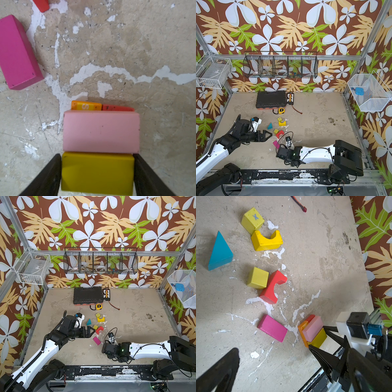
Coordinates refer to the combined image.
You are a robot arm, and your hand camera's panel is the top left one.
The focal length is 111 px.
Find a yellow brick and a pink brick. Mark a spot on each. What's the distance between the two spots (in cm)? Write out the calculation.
Yellow brick: at (97, 173), depth ~ 8.5 cm
Pink brick: at (101, 132), depth ~ 8.6 cm
Difference in the image plane ~ 2.9 cm
Depth difference = 8.6 - 8.5 = 0.1 cm
Total distance = sqrt(difference in the image plane**2 + depth difference**2) = sqrt(2.9**2 + 0.1**2) = 2.9 cm
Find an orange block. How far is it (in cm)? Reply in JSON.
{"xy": [86, 106], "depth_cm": 10.2}
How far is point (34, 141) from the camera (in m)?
0.117
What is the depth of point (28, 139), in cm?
11.7
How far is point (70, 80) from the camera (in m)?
0.117
